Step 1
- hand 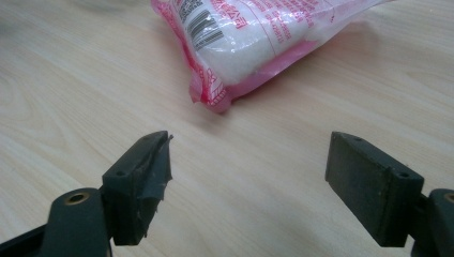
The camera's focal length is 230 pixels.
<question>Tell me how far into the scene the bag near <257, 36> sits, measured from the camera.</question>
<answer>Looking through the camera, the bag near <257, 36> is about 146 mm away.</answer>
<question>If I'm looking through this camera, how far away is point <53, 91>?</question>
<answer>Seen from the camera, point <53, 91> lies at a depth of 199 mm.</answer>
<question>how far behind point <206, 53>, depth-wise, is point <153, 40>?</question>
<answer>From the viewpoint, point <153, 40> is farther than point <206, 53> by approximately 78 mm.</answer>
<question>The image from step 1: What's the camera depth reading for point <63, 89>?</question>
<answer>Looking through the camera, point <63, 89> is about 200 mm away.</answer>
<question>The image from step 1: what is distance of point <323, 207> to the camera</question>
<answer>Measured from the camera, point <323, 207> is 130 mm away.</answer>
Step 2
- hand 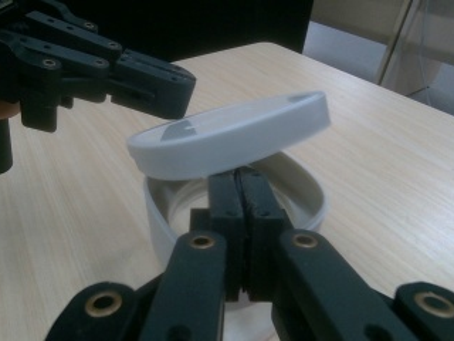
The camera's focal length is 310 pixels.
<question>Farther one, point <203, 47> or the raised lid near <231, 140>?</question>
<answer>Out of point <203, 47> and the raised lid near <231, 140>, the one further from the camera is point <203, 47>.</answer>
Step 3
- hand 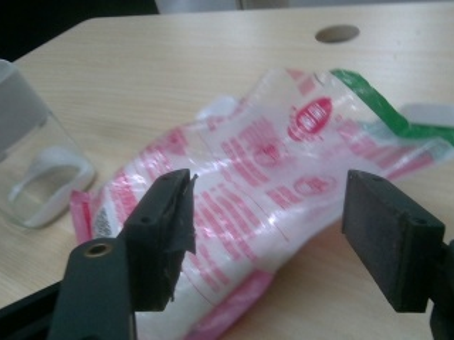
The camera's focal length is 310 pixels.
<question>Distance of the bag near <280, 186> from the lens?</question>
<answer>The bag near <280, 186> has a depth from the camera of 151 mm.</answer>
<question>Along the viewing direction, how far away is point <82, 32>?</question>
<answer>The range from the camera to point <82, 32> is 596 mm.</answer>
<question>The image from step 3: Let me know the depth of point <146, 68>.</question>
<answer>The camera's distance to point <146, 68> comes out to 407 mm.</answer>
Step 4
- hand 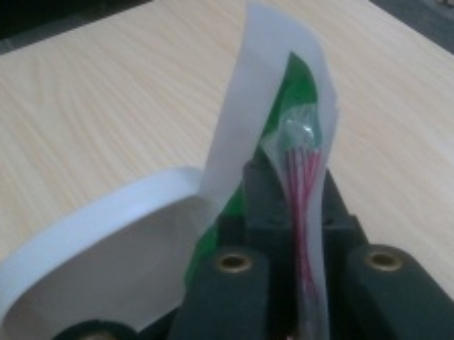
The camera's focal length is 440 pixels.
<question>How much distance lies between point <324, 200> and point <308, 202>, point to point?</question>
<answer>The segment joining point <324, 200> and point <308, 202> has a length of 5 mm.</answer>
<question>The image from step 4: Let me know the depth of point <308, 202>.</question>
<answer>Looking through the camera, point <308, 202> is about 85 mm away.</answer>
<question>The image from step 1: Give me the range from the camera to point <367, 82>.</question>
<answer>The picture puts point <367, 82> at a depth of 177 mm.</answer>
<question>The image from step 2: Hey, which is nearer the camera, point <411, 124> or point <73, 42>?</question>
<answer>Comparing how far point <411, 124> and point <73, 42> are from the camera, the nearer is point <73, 42>.</answer>
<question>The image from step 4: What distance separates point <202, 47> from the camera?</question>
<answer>Point <202, 47> has a depth from the camera of 429 mm.</answer>
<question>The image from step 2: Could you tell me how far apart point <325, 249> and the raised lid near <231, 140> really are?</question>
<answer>The raised lid near <231, 140> lies at a distance from point <325, 249> of about 50 mm.</answer>
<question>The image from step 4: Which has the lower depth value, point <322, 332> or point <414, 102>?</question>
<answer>Comparing how far point <322, 332> and point <414, 102> are from the camera, the nearer is point <322, 332>.</answer>
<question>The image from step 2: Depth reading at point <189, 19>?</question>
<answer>In camera coordinates, point <189, 19> has a depth of 994 mm.</answer>
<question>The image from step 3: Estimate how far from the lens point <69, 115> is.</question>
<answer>The scene depth at point <69, 115> is 370 mm.</answer>
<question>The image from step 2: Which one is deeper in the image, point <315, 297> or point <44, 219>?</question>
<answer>When point <44, 219> and point <315, 297> are compared by camera distance, the farther is point <44, 219>.</answer>
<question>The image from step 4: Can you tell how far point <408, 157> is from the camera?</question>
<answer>Point <408, 157> is at a depth of 352 mm.</answer>
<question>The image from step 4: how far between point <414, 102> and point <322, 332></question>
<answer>Point <322, 332> lies at a distance from point <414, 102> of about 361 mm.</answer>
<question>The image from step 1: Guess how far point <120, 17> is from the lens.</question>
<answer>The camera sees point <120, 17> at a depth of 255 mm.</answer>
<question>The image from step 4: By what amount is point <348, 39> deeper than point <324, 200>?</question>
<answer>The range offset of point <348, 39> beyond point <324, 200> is 354 mm.</answer>
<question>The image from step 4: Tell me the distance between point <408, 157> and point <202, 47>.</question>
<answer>As the crow flies, point <408, 157> to point <202, 47> is 216 mm.</answer>
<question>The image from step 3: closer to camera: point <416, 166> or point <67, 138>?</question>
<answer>When point <416, 166> and point <67, 138> are compared by distance to the camera, the closer is point <416, 166>.</answer>
